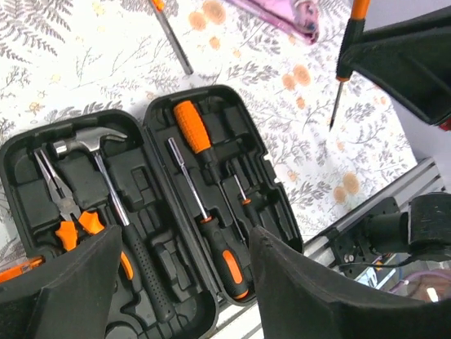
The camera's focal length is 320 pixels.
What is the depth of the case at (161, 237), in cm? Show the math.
Physical span ≈ 25.2 cm
Opposite edges: (106, 110), (205, 336)
Apparent span = √((205 − 106)² + (336 − 110)²) = 247 px
Depth = focal length × physical span ÷ apparent span = 320 × 25.2 ÷ 247 = 32.6 cm
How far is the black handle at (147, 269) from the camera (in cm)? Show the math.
Physical span ≈ 10.3 cm
Opposite edges: (128, 225), (168, 319)
Apparent span = √((168 − 128)² + (319 − 225)²) = 102 px
Depth = focal length × physical span ÷ apparent span = 320 × 10.3 ÷ 102 = 32.3 cm
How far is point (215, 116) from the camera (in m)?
0.40
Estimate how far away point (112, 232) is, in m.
0.14
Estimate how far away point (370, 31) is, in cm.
22.3
